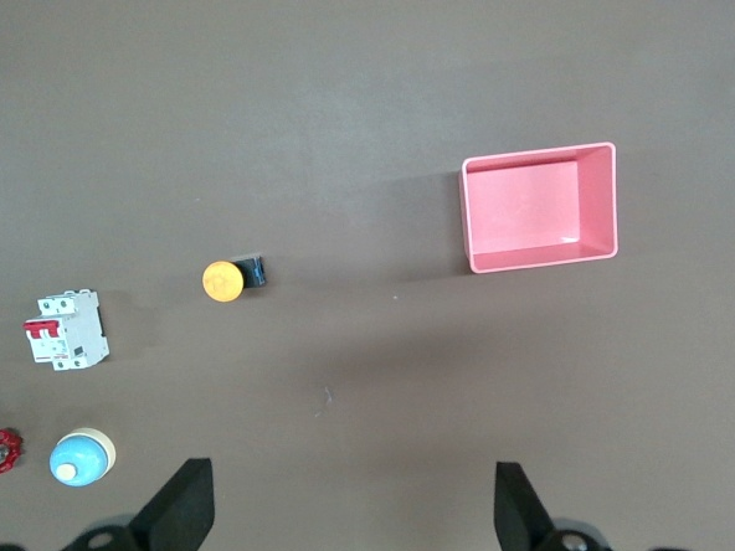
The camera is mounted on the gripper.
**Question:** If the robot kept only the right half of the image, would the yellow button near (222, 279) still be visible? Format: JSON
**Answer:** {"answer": "no"}

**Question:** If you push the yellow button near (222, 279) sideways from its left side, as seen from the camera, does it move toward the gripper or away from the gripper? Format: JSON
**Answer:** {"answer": "toward the gripper"}

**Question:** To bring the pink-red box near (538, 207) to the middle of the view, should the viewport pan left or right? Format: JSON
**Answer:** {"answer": "right"}

